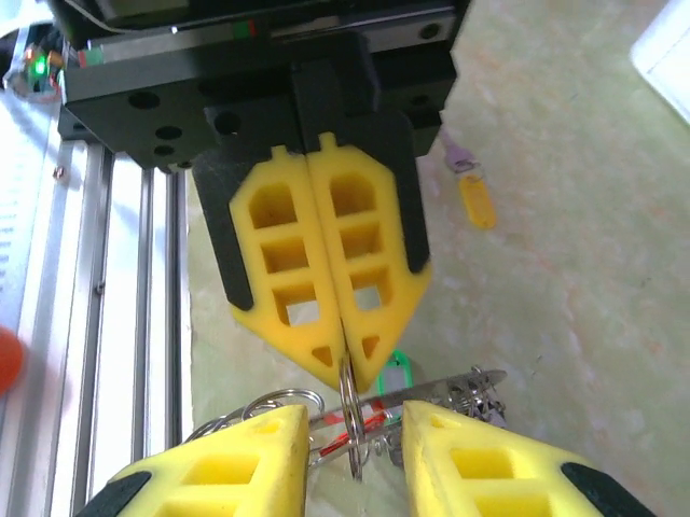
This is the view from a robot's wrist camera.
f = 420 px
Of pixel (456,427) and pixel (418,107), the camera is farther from pixel (418,107).
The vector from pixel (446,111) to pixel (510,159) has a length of 71 mm.
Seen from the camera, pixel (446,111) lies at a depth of 374 mm.
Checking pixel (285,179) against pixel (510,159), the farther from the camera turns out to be pixel (510,159).
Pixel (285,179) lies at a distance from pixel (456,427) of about 63 mm.
